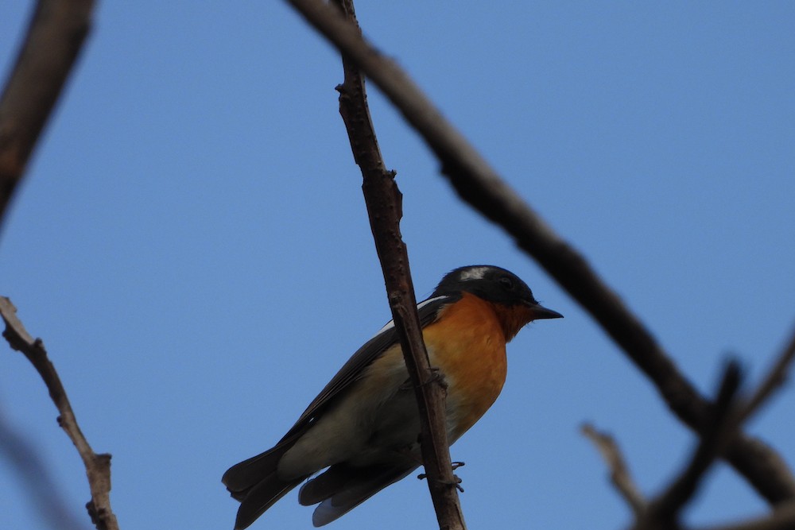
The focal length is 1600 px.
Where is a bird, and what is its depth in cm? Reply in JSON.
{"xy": [385, 400], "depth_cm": 45.9}
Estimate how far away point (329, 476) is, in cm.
47.4
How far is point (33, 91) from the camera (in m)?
0.196
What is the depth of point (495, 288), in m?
0.517
